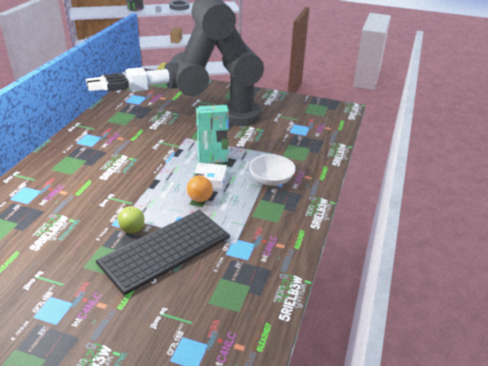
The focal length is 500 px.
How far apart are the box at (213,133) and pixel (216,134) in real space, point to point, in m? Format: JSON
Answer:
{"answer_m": 0.01}
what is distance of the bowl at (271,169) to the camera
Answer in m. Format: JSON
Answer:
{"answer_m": 1.50}
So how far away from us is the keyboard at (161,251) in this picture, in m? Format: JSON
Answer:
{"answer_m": 1.19}
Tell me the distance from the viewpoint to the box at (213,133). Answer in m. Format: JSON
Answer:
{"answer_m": 1.48}
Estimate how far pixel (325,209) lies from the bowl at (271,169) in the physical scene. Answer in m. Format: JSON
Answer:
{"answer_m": 0.22}
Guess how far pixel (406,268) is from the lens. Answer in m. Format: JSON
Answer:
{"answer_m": 2.15}
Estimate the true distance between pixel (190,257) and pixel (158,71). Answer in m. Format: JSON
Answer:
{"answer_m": 0.68}
